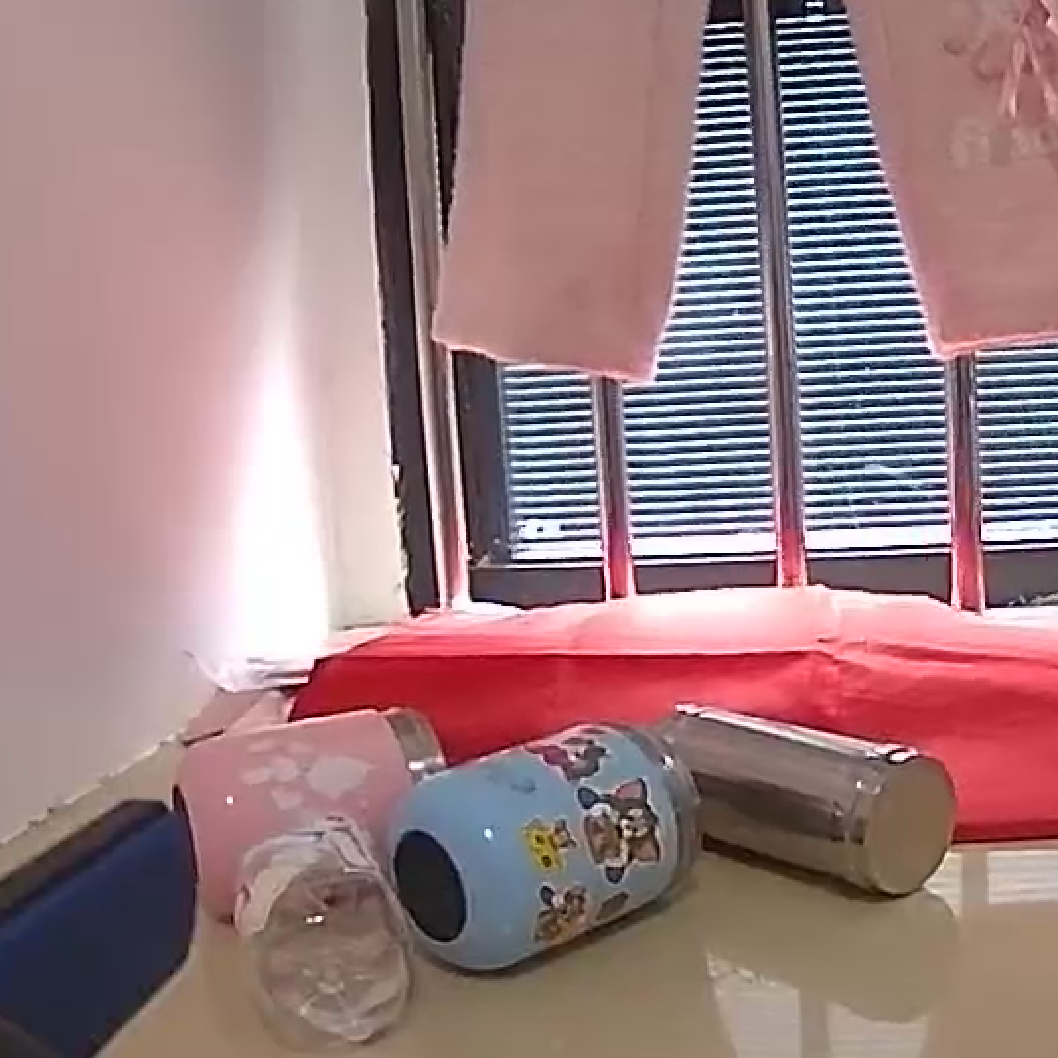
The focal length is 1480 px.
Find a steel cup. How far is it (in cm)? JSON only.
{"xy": [820, 798], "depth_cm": 61.8}
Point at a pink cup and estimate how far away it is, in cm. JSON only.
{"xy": [304, 782], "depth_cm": 61.3}
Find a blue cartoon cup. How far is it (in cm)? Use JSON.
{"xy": [545, 845], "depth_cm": 54.7}
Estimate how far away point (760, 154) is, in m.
1.05
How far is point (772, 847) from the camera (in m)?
0.65
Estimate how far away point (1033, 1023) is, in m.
0.49
